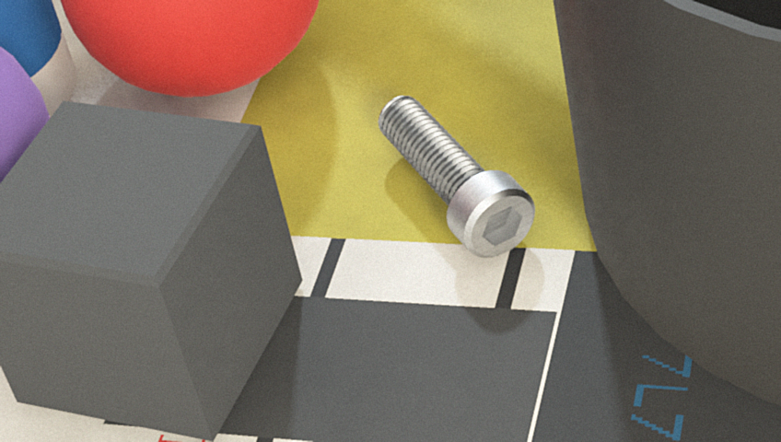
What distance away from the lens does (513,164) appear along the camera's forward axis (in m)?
0.421

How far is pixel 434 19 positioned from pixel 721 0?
0.251 ft

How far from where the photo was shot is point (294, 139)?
0.441 meters

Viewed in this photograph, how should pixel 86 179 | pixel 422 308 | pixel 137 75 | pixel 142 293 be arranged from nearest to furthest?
1. pixel 142 293
2. pixel 86 179
3. pixel 422 308
4. pixel 137 75

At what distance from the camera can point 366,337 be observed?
0.386 metres

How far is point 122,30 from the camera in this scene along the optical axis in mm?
425

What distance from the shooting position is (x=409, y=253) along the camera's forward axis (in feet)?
1.324

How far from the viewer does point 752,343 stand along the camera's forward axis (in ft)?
1.133

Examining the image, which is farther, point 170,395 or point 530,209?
point 530,209

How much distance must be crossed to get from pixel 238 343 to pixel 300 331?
0.84 inches

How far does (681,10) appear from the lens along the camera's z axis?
298mm

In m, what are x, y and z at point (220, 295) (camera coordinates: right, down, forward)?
(-0.035, 0.015, 0.363)

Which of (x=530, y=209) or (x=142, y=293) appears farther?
(x=530, y=209)

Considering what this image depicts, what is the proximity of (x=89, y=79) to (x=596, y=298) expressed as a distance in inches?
6.55

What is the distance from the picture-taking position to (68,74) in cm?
46.9

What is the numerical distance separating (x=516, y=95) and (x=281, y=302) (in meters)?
0.090

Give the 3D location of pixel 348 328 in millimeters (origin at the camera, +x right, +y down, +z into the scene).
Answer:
(-9, 24, 389)
